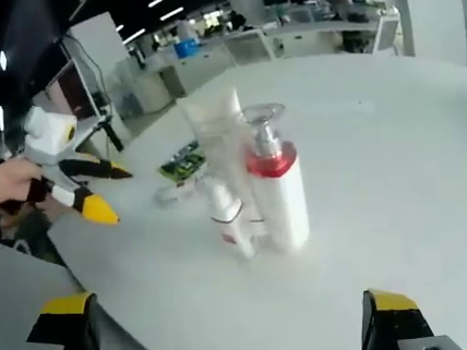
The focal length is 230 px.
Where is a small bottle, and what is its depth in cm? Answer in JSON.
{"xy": [226, 207], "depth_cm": 20.9}
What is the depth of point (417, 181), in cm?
25.1
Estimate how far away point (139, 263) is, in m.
0.326
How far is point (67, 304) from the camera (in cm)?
8.0
